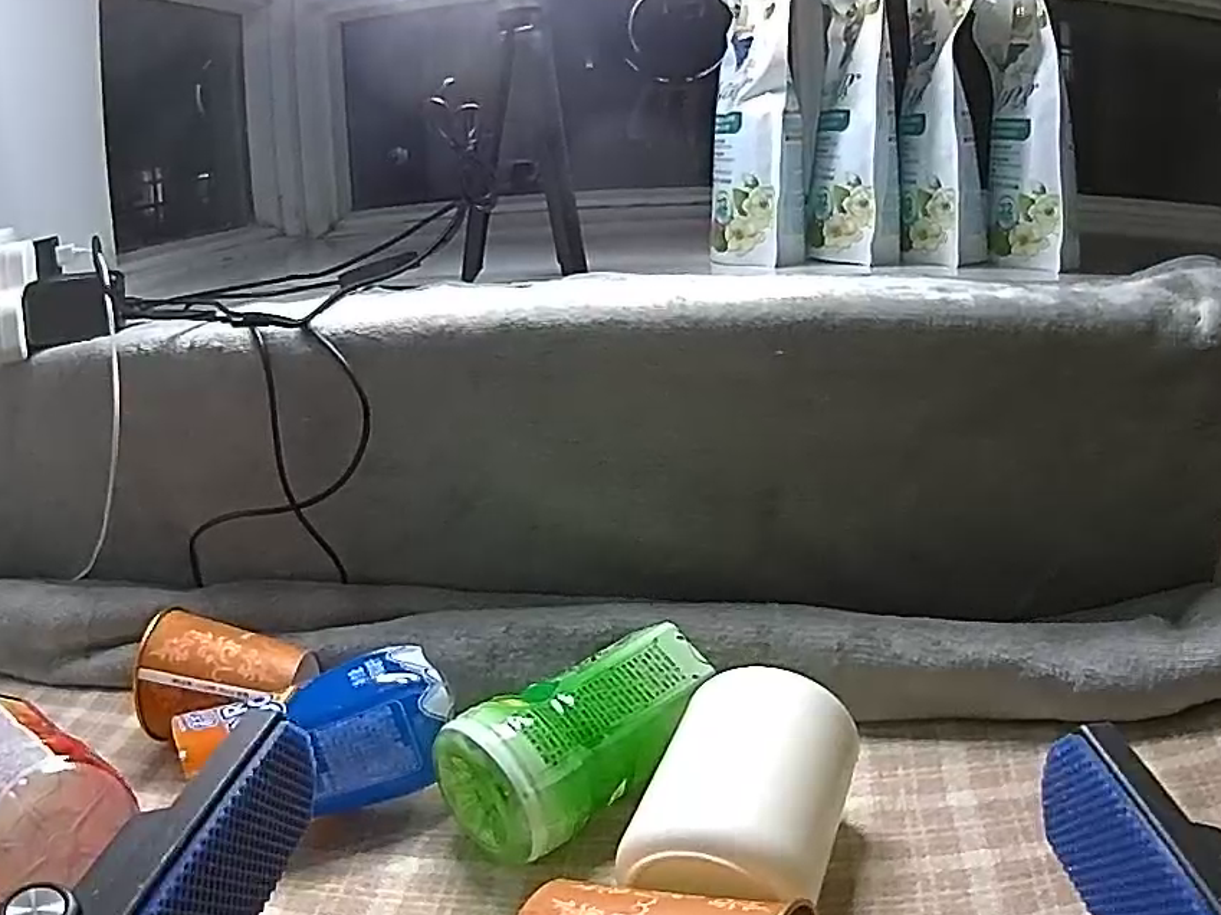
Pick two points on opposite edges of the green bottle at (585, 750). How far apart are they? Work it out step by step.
Actual size ≈ 5.7 cm
Edges: (552, 678), (611, 806)
Size in pixels = √((611 − 552)² + (806 − 678)²) = 141 px
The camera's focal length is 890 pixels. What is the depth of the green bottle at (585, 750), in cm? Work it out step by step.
Depth = focal length × actual size ÷ size in pixels = 890 × 5.7 ÷ 141 = 36.0 cm
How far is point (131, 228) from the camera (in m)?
0.84
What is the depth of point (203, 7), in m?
0.91
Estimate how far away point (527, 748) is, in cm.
31.9
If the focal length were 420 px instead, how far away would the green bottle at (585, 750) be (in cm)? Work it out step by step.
Depth = focal length × actual size ÷ size in pixels = 420 × 5.7 ÷ 141 = 17.0 cm
